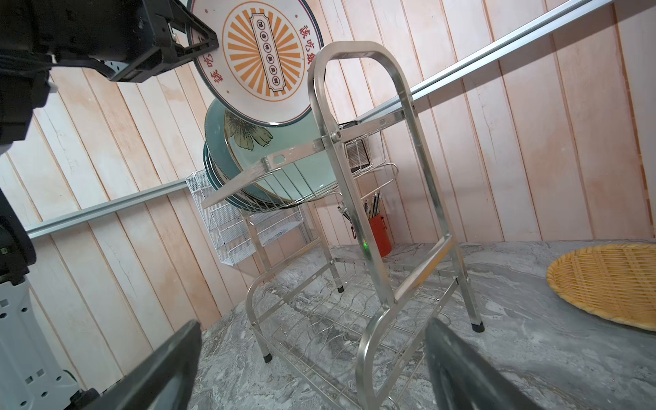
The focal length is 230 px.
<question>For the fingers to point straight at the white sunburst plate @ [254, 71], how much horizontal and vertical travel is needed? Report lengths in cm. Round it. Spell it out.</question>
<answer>seven centimetres left, then nine centimetres up</answer>
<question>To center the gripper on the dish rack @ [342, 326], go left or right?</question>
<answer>right</answer>
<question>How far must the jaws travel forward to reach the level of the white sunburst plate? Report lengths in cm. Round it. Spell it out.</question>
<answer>twenty-seven centimetres</answer>
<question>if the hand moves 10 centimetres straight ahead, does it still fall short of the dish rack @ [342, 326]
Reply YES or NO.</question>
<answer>YES</answer>
